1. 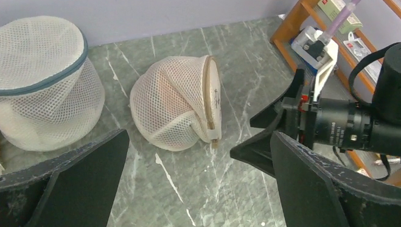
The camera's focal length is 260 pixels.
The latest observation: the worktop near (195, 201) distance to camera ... 471 mm
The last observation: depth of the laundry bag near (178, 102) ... 446 mm
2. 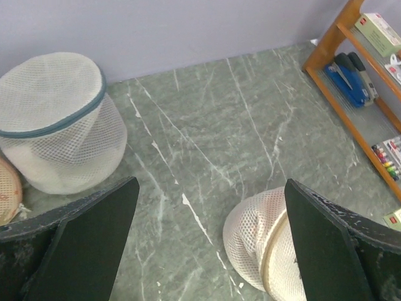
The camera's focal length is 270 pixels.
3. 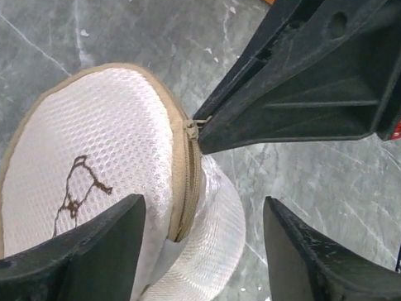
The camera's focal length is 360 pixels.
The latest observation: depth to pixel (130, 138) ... 171 mm
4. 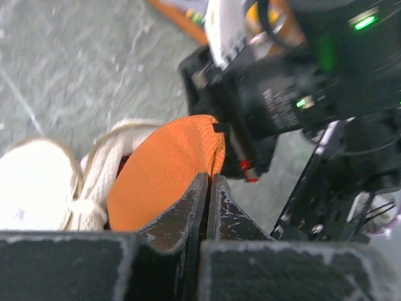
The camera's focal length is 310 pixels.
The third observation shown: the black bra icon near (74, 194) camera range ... 186 mm
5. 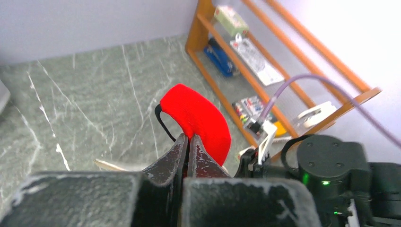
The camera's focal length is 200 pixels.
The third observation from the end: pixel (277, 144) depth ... 425 mm
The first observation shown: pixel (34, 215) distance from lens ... 74 mm
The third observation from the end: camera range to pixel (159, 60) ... 430 mm
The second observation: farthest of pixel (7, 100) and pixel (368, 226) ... pixel (7, 100)
